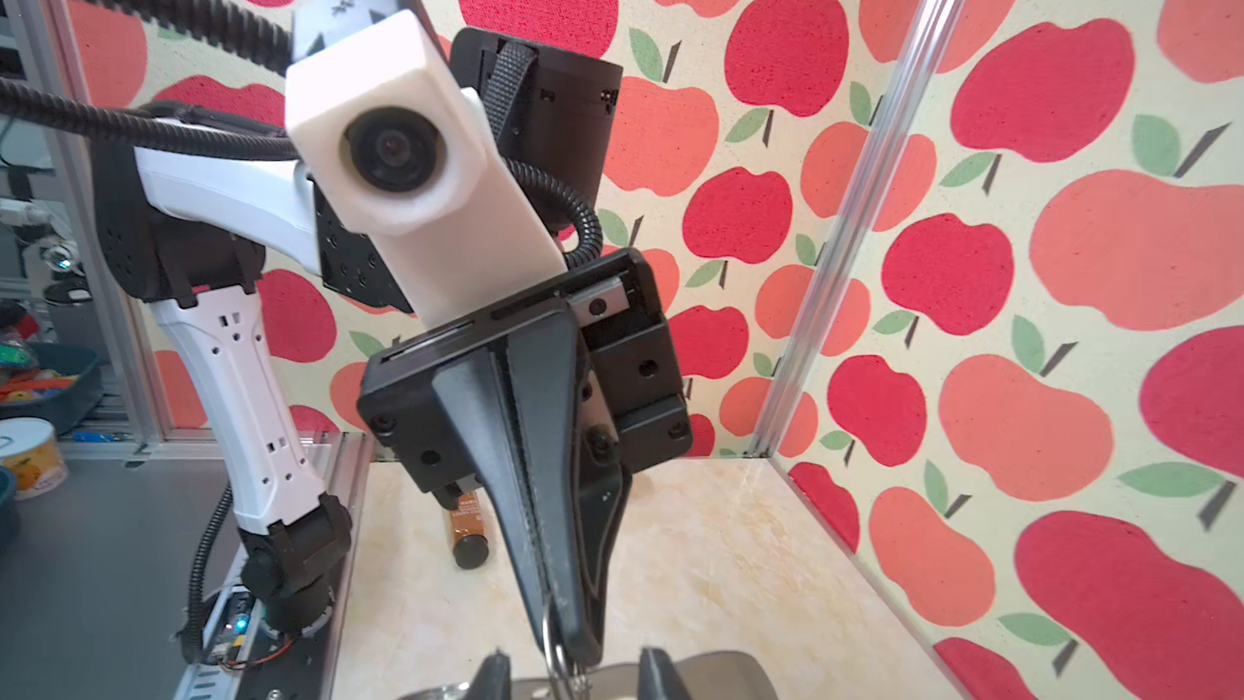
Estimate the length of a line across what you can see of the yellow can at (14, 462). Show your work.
Actual size ~ 9.5 cm
Opposite edges: (1, 420), (25, 497)
Apparent size = sqrt((25 - 1)**2 + (497 - 420)**2) = 81 px
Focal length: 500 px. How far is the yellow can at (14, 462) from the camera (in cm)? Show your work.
Distance from the camera = focal length * actual size / apparent size = 500 * 9.5 / 81 = 58.6 cm
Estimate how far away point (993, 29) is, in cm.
63.7
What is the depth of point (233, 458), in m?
0.43
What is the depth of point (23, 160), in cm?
65.0
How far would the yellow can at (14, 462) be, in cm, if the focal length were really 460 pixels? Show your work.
Distance from the camera = focal length * actual size / apparent size = 460 * 9.5 / 81 = 54.0 cm
